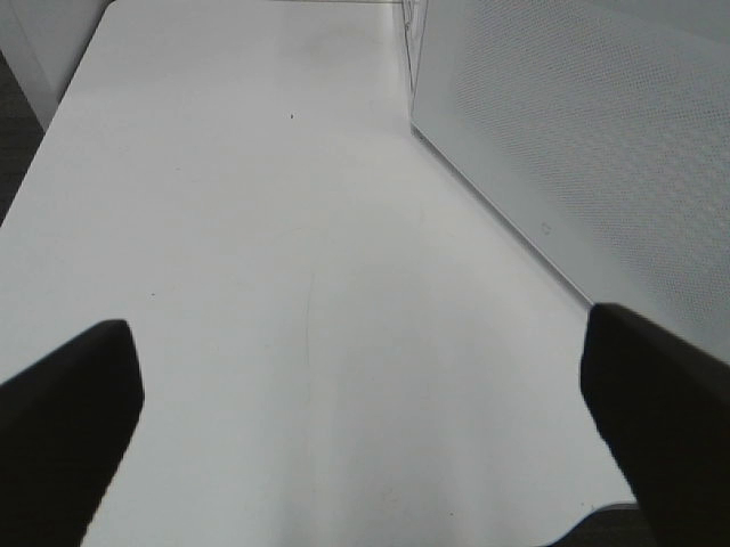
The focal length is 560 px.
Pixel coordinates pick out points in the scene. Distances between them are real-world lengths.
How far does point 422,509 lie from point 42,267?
0.327m

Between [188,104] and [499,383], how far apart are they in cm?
39.4

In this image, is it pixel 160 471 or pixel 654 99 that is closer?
pixel 654 99

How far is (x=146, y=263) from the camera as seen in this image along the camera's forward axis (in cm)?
43.8

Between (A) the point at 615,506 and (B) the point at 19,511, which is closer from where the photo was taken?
(B) the point at 19,511

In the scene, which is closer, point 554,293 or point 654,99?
point 654,99

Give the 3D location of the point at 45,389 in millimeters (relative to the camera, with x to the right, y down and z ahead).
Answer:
(-50, 22, 90)

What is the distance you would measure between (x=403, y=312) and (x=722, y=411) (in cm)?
34.0

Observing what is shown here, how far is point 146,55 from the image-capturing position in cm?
60.8

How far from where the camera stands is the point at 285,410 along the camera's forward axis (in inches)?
14.56

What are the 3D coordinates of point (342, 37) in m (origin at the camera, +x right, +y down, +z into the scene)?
(-0.023, -0.241, 0.643)

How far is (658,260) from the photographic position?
33.8 centimetres

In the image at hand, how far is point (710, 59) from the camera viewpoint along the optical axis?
0.266 meters

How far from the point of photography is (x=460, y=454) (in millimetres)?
357

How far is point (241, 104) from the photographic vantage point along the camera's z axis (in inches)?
22.18

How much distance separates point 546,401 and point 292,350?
0.580 feet

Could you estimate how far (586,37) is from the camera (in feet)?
1.062
